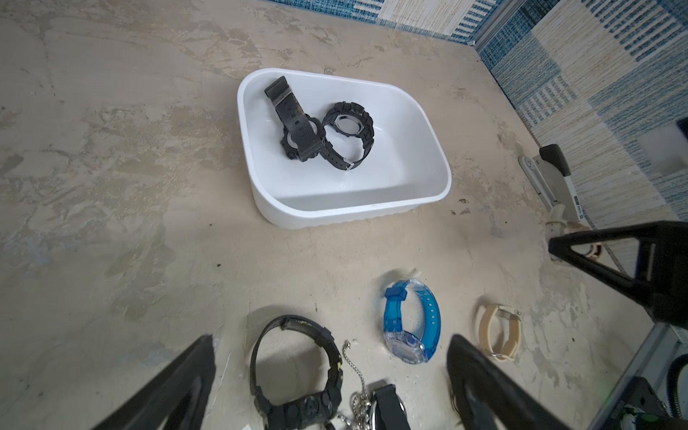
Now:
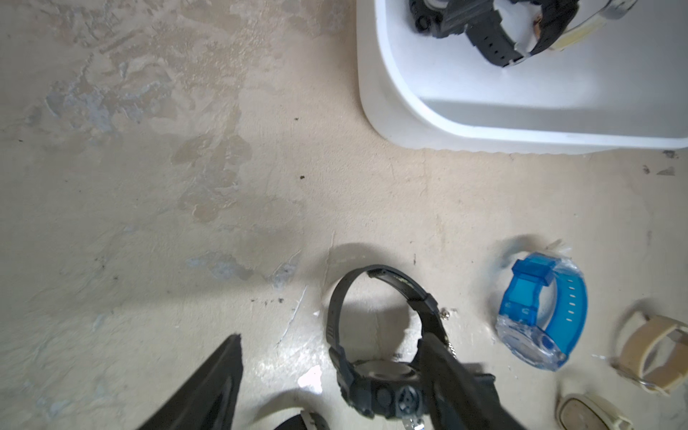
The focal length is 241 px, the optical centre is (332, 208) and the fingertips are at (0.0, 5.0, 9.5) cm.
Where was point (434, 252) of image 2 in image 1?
[329, 298]
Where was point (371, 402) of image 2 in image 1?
[284, 420]
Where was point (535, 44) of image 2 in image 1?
[362, 156]
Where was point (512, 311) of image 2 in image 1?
[389, 326]
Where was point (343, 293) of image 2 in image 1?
[260, 346]
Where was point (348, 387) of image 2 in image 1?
[268, 419]
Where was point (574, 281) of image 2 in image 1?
[427, 294]
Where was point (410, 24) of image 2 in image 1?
[285, 156]
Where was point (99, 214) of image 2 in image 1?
[29, 336]
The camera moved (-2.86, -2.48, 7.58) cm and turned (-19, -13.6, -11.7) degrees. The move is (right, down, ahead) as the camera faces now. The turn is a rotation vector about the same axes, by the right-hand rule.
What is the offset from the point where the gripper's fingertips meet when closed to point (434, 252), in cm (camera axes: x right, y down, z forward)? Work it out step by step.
In image 1: (329, 298)
Lens distortion: small
Corrected for the turn = (329, 298) rotated by (19, 13.6, 11.7) degrees = (376, 219)
Parallax in x = 376 - 434 = -58 px
Pixels from centre = 376 - 332 = 44 px
Depth = (focal length * move right - pixels from centre * move ahead) / parallax = (241 * (-2.86) - 44 * 7.58) / (-58) = (-689.26 - 333.52) / (-58) = -1022.78 / (-58) = 17.6 cm
Right of the camera ≈ 7.5 cm
Down from the camera ≈ 3.0 cm
Offset = (right, down, depth) - fingertips = (7.5, 3.0, 17.6) - (0.0, 5.0, 9.5) = (7.5, -2.0, 8.1) cm
Between the fingers? no
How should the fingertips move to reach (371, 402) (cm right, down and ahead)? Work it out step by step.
In image 1: (284, 420)
Lens distortion: small
Corrected for the turn = (284, 420) rotated by (19, 13.6, 11.7) degrees = (319, 298)
Parallax in y = 298 - 402 = -104 px
Pixels from centre = 298 - 208 = 90 px
Depth = (focal length * move down - pixels from centre * move ahead) / parallax = (241 * (-2.48) - 90 * 7.58) / (-104) = (-597.68 - 682.2) / (-104) = -1279.88 / (-104) = 12.3 cm
Right of the camera ≈ 2.0 cm
Down from the camera ≈ 9.3 cm
Offset = (right, down, depth) - fingertips = (2.0, 9.3, 12.3) - (0.0, 5.0, 9.5) = (2.0, 4.3, 2.8) cm
Between the fingers? no
